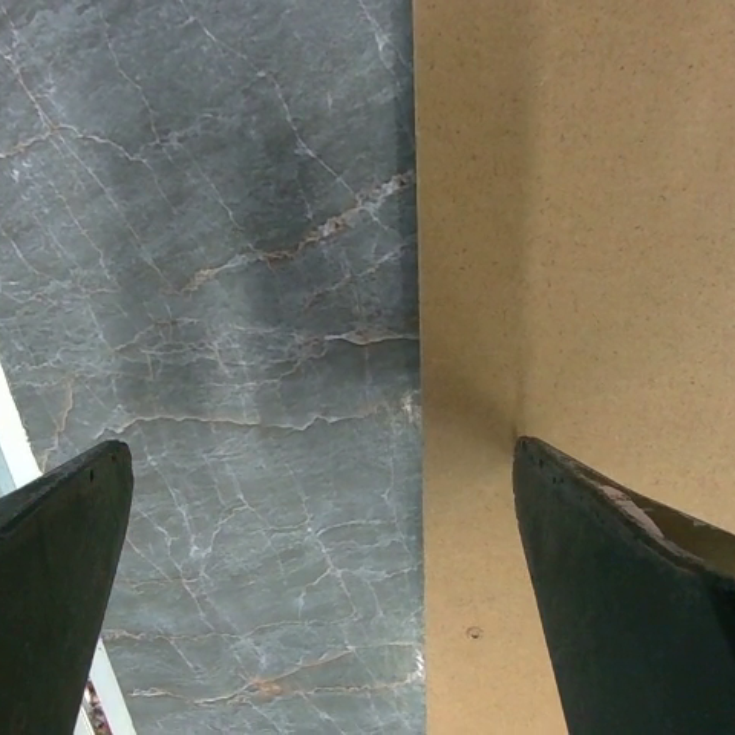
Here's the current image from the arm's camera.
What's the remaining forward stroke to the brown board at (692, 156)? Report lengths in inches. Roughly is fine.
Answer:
1 in.
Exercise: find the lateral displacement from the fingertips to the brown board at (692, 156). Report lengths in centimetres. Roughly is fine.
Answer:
7 cm right.
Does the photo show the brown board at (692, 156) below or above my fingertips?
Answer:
Above.
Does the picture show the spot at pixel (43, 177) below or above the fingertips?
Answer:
Above.
